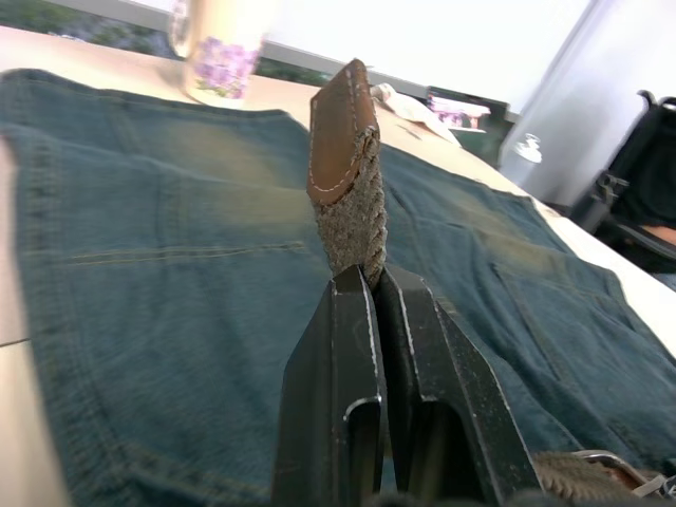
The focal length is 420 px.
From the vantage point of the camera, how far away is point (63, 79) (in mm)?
332

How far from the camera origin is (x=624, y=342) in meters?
0.367

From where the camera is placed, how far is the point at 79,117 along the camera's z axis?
0.998 ft

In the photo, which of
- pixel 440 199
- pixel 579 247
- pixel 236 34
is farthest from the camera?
pixel 579 247

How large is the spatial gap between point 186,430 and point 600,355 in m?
0.319

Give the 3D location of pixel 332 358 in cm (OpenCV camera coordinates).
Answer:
(-0.1, 1.6, 6.4)

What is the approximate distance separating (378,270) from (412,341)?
0.028 m

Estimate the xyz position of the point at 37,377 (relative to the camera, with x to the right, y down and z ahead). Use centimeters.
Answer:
(-11.7, 4.8, 16.0)

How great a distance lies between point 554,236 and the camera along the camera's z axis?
530 millimetres

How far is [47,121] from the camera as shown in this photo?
0.284 m

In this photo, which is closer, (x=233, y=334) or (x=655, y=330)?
(x=233, y=334)

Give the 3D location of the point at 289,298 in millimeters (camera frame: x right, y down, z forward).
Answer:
(-29, 27, 247)

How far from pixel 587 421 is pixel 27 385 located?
29.5 cm

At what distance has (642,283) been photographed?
0.546m

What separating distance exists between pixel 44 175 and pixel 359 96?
0.717ft

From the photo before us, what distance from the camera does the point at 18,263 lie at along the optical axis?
197 millimetres

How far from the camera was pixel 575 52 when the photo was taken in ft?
3.900

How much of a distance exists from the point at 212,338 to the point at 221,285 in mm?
38

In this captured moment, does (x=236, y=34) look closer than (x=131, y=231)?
No

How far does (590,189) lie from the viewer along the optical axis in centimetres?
96.0

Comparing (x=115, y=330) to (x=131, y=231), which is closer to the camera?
(x=115, y=330)

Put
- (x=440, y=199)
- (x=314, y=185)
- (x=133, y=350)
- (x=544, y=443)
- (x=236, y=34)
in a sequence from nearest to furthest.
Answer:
(x=314, y=185), (x=133, y=350), (x=544, y=443), (x=236, y=34), (x=440, y=199)

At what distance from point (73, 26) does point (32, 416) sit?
0.528 metres
